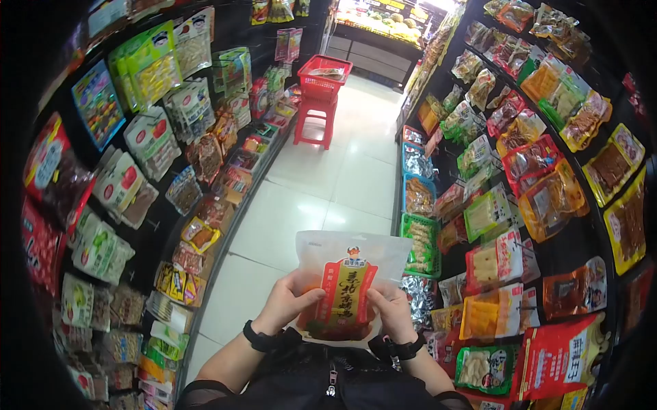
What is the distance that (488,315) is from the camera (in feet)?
1.580

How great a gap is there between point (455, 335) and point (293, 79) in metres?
2.200

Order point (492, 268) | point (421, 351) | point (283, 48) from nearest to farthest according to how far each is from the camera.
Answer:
point (421, 351)
point (492, 268)
point (283, 48)

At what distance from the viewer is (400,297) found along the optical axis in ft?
1.082

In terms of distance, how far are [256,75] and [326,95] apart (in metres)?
0.605

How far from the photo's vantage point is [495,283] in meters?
0.533

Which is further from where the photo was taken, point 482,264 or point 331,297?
point 482,264

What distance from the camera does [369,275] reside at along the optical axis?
0.323m

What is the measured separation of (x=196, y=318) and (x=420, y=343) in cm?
113.3

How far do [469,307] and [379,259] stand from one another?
21.96 inches

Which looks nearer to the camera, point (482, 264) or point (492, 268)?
point (492, 268)

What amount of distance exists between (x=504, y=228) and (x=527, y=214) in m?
0.217

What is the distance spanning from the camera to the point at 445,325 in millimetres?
726

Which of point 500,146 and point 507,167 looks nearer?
point 507,167

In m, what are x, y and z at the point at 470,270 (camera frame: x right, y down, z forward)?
(0.501, 0.244, 0.671)

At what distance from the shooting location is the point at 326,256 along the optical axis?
30.2 cm

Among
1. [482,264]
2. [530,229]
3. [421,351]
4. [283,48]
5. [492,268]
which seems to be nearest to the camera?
[421,351]

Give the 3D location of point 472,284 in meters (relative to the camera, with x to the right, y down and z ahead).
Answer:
(0.495, 0.292, 0.632)

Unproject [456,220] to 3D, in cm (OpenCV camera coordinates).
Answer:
(63.8, 7.6, 102.7)

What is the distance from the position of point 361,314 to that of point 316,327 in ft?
0.271

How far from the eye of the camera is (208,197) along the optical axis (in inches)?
42.09

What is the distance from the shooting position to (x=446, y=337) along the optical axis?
2.195ft

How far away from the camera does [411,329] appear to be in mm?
301
